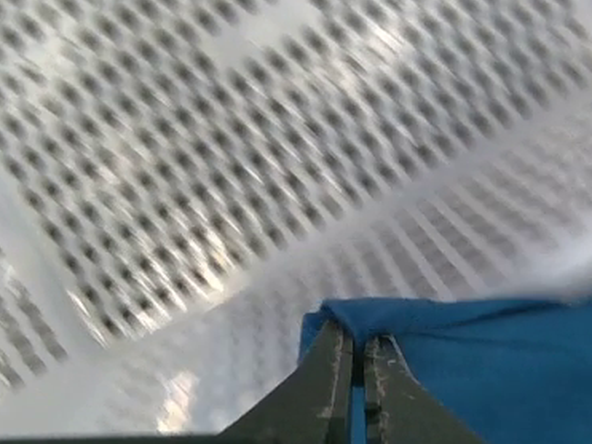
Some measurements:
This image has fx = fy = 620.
line length pixel (56, 251) to pixel (425, 149) (metres): 0.17
pixel (8, 174) depth (from camera) (metres): 0.29
d(pixel (353, 165), pixel (476, 29)) (metres): 0.08
pixel (476, 29) observed depth (metres): 0.28
camera-to-pixel (56, 251) distance (metres): 0.29
depth at pixel (347, 53) (metres): 0.28
